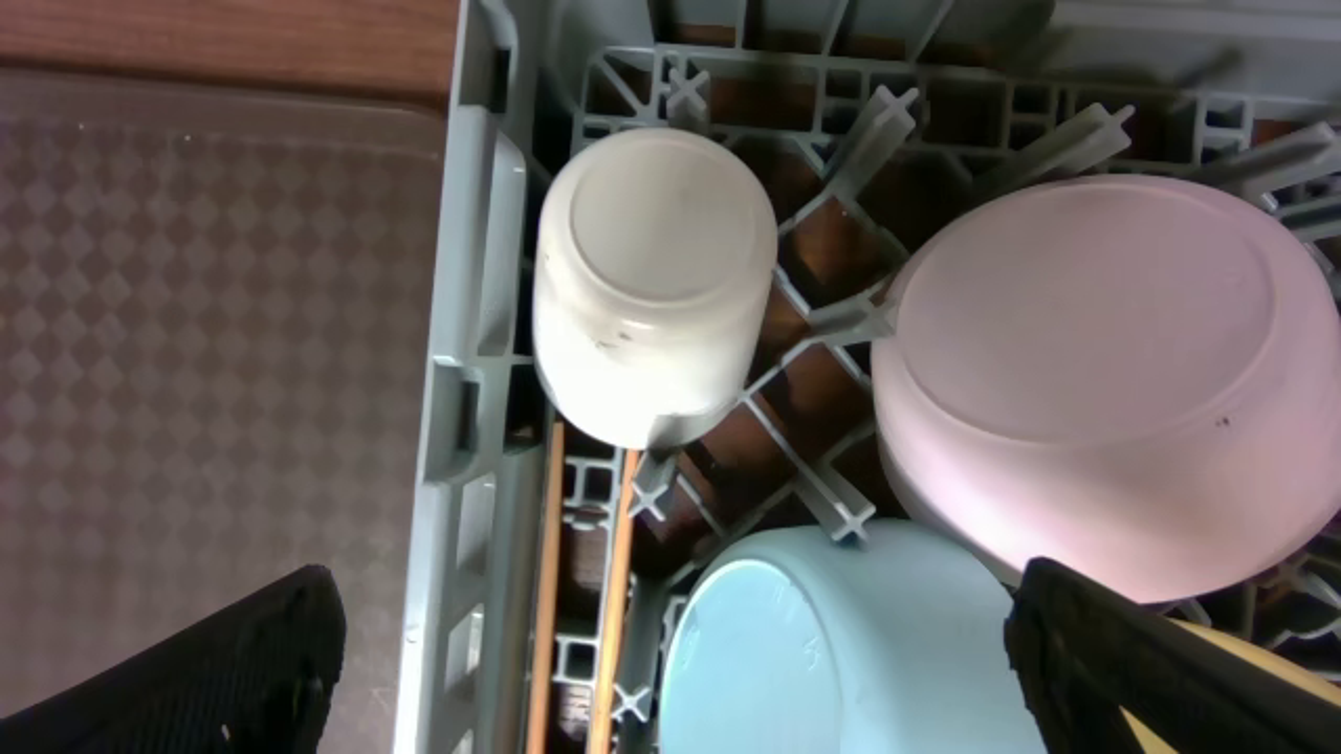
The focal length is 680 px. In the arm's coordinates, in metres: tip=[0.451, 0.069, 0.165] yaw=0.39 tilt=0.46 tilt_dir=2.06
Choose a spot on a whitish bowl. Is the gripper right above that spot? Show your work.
Whitish bowl: at (1111, 378)
Spot straight below the gripper: (688, 479)
Error right in the picture ≈ 0.100 m
Error up in the picture ≈ 0.037 m
Picture right, in the arm's axes = (cos(yaw), sin(yaw)) = (cos(0.39), sin(0.39)) = (0.925, 0.380)
Picture up, in the arm's axes = (-sin(yaw), cos(yaw)) = (-0.380, 0.925)
Move = error right * picture right + error up * picture up = 0.100 * (0.925, 0.380) + 0.037 * (-0.380, 0.925) = (0.078, 0.072) m
Target = tip + move = (0.451, 0.069) + (0.078, 0.072) = (0.529, 0.141) m
Distance to move = sqrt(0.078^2 + 0.072^2) = 0.106 m
Lined up (within 0.02 m)? 0.106 >= 0.02, so no
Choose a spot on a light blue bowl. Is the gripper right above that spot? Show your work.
Light blue bowl: at (839, 650)
Spot straight below the gripper: (688, 479)
Error right in the picture ≈ 0.036 m
Error up in the picture ≈ -0.025 m
Picture right, in the arm's axes = (cos(yaw), sin(yaw)) = (cos(0.39), sin(0.39)) = (0.925, 0.380)
Picture up, in the arm's axes = (-sin(yaw), cos(yaw)) = (-0.380, 0.925)
Move = error right * picture right + error up * picture up = 0.036 * (0.925, 0.380) + (-0.025) * (-0.380, 0.925) = (0.043, -0.009) m
Target = tip + move = (0.451, 0.069) + (0.043, -0.009) = (0.494, 0.060) m
Distance to move = sqrt(0.043^2 + (-0.009)^2) = 0.044 m
Lined up (within 0.02 m)? 0.044 >= 0.02, so no
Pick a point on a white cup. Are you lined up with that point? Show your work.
White cup: at (654, 283)
Spot straight below the gripper: (688, 479)
Error right in the picture ≈ -0.006 m
Error up in the picture ≈ 0.057 m
Picture right, in the arm's axes = (cos(yaw), sin(yaw)) = (cos(0.39), sin(0.39)) = (0.925, 0.380)
Picture up, in the arm's axes = (-sin(yaw), cos(yaw)) = (-0.380, 0.925)
Move = error right * picture right + error up * picture up = -0.006 * (0.925, 0.380) + 0.057 * (-0.380, 0.925) = (-0.027, 0.050) m
Target = tip + move = (0.451, 0.069) + (-0.027, 0.050) = (0.424, 0.119) m
Distance to move = sqrt((-0.027)^2 + 0.050^2) = 0.057 m
Lined up (within 0.02 m)? 0.057 >= 0.02, so no
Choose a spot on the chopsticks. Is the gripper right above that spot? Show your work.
Chopsticks: at (619, 587)
Spot straight below the gripper: (688, 479)
Error right in the picture ≈ -0.025 m
Error up in the picture ≈ -0.039 m
Picture right, in the arm's axes = (cos(yaw), sin(yaw)) = (cos(0.39), sin(0.39)) = (0.925, 0.380)
Picture up, in the arm's axes = (-sin(yaw), cos(yaw)) = (-0.380, 0.925)
Move = error right * picture right + error up * picture up = -0.025 * (0.925, 0.380) + (-0.039) * (-0.380, 0.925) = (-0.008, -0.046) m
Target = tip + move = (0.451, 0.069) + (-0.008, -0.046) = (0.443, 0.023) m
Distance to move = sqrt((-0.008)^2 + (-0.046)^2) = 0.047 m
Lined up (within 0.02 m)? 0.047 >= 0.02, so no
